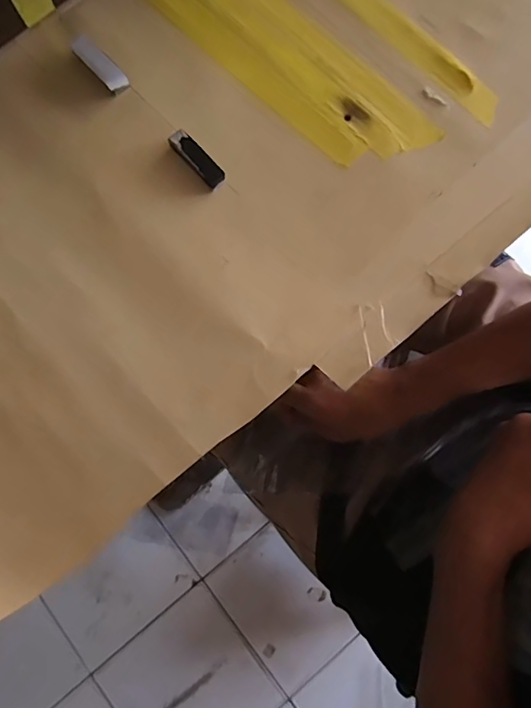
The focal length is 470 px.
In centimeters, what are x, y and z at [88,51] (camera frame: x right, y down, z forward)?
(-10.0, -17.0, 26.4)

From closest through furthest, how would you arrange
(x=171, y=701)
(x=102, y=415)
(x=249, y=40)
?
(x=102, y=415) → (x=249, y=40) → (x=171, y=701)

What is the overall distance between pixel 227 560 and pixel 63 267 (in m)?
1.026

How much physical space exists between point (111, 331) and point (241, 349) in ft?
0.215

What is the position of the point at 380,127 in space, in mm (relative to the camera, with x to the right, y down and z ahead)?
(64, -127, 263)

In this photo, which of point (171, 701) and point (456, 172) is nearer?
point (456, 172)

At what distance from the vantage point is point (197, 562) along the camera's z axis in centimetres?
111.3

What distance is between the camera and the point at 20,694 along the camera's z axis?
3.611 ft

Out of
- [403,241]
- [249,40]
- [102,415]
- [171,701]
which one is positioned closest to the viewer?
[102,415]

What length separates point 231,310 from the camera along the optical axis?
0.235m

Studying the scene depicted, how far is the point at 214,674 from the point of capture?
3.547 feet

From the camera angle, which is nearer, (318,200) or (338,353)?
(338,353)

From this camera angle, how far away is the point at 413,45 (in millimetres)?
277

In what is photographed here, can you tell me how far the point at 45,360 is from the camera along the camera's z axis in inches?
9.13

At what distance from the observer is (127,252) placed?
0.795 feet

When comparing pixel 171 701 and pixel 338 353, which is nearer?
pixel 338 353

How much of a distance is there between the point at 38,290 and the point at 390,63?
23.5 centimetres

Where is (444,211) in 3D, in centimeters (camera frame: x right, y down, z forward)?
(9.7, -7.7, 25.5)

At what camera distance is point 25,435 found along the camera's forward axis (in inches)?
8.87

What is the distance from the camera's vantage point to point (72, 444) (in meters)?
0.224

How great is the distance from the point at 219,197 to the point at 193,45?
3.96 inches

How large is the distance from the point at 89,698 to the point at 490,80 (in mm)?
1360

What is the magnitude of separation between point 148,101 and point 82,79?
0.042 m
